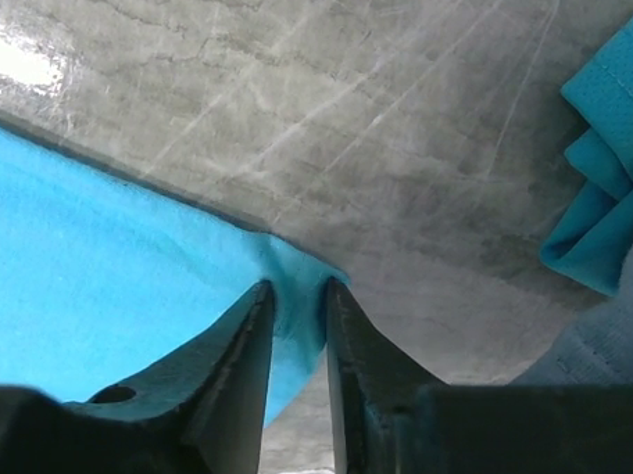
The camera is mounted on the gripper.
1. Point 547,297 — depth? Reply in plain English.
I'd estimate 15.9 cm.
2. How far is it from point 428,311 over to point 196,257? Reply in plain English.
roughly 6.8 cm
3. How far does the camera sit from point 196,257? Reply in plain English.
Roughly 14.5 cm.
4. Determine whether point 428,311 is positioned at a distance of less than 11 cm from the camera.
No.
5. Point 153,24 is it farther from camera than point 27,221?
No.
